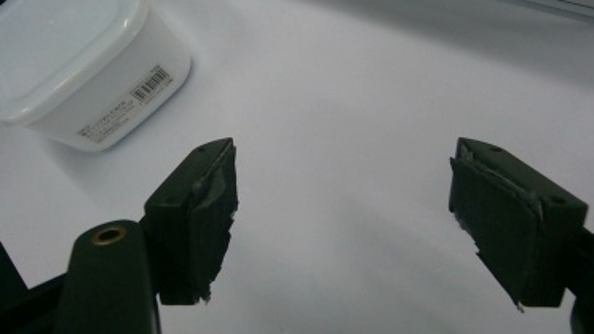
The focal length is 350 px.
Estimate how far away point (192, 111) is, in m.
0.24
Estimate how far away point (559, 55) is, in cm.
18.0
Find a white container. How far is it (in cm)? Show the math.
Pixel: (85, 58)
Endpoints: (1, 120), (146, 2)
Apparent size = √((146 - 1)² + (120 - 2)²) = 187 px
Physical size ≈ 10.3 cm
Depth = focal length × physical size / apparent size = 350 × 10.3 / 187 = 19.3 cm
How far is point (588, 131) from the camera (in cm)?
16.2
